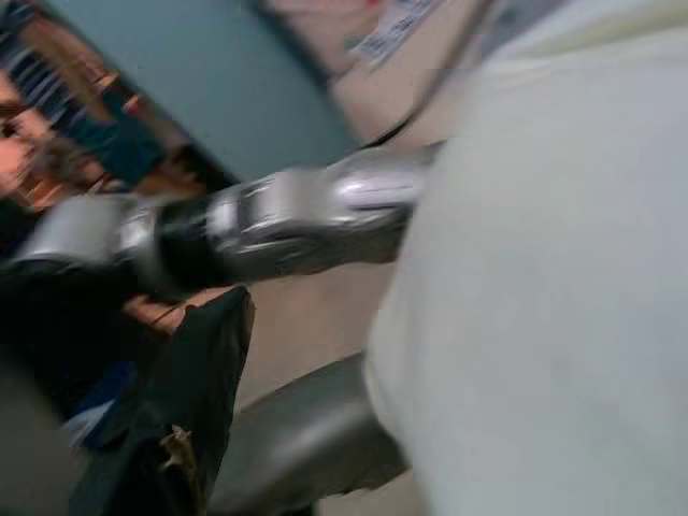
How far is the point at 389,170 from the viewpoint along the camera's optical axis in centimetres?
21.9

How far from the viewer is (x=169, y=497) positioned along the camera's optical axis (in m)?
0.065

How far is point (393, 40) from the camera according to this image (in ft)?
3.286

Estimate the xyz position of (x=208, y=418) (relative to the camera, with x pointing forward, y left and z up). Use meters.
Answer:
(0.074, 0.023, -0.028)

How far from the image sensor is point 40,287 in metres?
0.230

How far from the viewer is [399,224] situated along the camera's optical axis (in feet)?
0.724

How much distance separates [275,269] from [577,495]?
0.179 m

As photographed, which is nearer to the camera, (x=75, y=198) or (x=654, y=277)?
(x=654, y=277)

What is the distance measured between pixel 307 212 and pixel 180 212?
77mm

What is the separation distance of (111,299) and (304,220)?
121 mm

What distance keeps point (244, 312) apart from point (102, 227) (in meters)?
0.180

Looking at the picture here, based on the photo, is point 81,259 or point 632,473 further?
point 81,259

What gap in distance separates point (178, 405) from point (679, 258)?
9.1 cm

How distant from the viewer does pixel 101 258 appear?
9.15 inches

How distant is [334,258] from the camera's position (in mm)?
235

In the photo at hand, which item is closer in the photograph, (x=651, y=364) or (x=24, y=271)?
(x=651, y=364)

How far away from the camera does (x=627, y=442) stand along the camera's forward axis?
7.7 cm

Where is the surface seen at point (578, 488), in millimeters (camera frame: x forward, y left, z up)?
(81, -45, -44)

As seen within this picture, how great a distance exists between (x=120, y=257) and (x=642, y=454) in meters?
0.238

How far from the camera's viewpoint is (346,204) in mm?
225

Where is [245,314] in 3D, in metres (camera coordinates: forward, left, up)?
(0.102, 0.023, -0.014)
